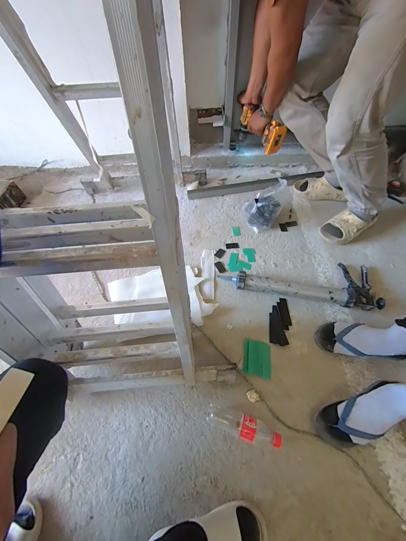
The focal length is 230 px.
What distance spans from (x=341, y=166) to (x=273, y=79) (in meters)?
0.38

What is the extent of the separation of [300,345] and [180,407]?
1.369 ft

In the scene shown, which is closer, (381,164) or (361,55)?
(361,55)

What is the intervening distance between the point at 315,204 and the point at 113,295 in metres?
0.97

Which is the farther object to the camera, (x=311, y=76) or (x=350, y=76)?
(x=311, y=76)

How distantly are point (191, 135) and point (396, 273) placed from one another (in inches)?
44.27

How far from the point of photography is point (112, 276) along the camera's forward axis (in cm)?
88.7

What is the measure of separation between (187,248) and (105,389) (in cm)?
56.9

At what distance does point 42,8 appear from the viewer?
61.7 cm

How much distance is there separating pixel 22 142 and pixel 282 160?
138.1 centimetres

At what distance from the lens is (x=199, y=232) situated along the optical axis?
1.00 meters

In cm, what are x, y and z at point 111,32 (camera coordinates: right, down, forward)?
(-6.4, -16.6, 15.9)

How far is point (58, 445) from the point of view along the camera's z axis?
0.61 m

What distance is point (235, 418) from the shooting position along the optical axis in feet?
2.06

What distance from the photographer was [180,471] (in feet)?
1.90

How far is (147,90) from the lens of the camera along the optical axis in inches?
7.10

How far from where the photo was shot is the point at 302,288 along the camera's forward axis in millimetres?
778

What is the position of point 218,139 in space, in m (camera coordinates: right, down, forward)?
(0.081, -0.699, 1.213)

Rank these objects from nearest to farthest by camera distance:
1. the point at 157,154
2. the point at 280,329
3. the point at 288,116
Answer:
the point at 157,154
the point at 280,329
the point at 288,116

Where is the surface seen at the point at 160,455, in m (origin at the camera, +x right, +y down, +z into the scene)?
(-0.111, 0.485, 0.596)

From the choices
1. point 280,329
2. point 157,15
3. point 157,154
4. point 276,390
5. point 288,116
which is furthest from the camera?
point 288,116

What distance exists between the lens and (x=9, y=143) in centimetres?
122.1

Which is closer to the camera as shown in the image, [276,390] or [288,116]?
[276,390]
